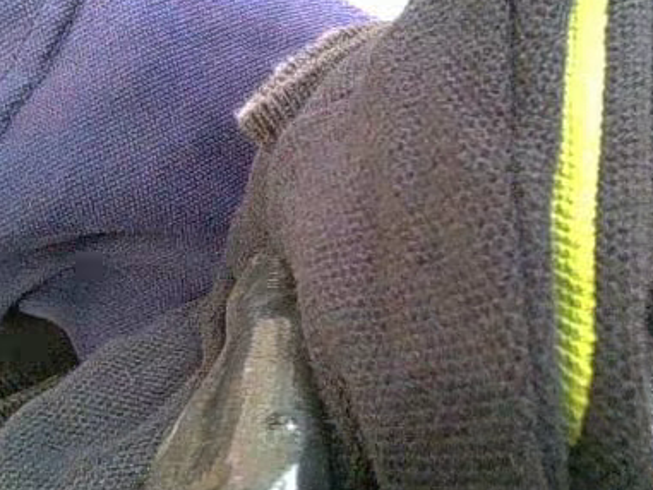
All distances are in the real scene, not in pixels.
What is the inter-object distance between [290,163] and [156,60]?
5.6 centimetres

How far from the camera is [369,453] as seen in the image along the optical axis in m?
0.063

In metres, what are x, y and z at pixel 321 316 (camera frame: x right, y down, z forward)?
(0.000, 0.007, 0.068)

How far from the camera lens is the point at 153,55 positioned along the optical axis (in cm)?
12.6

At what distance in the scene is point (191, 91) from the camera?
12.7 centimetres

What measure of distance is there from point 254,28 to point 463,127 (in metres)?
0.079

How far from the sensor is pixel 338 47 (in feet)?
0.319

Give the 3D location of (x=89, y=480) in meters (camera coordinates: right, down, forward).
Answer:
(-0.030, 0.030, 0.091)

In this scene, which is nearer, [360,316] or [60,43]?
[360,316]

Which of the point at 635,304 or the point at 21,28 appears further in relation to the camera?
the point at 21,28

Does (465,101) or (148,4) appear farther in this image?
(148,4)

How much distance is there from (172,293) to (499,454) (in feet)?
0.324

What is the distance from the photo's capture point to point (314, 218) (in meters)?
0.073

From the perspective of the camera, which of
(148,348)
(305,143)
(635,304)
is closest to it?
(635,304)

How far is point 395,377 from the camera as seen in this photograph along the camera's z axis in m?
0.061

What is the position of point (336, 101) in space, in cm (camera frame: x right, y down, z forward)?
(0.1, -1.6, 7.7)

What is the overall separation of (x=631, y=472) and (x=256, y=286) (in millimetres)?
44

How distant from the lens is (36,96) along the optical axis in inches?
5.07

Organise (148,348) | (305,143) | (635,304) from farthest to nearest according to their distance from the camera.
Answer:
(148,348), (305,143), (635,304)

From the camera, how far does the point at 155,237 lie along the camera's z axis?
0.457 feet

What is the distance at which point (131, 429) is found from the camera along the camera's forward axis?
0.103 m

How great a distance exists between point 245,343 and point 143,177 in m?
0.068
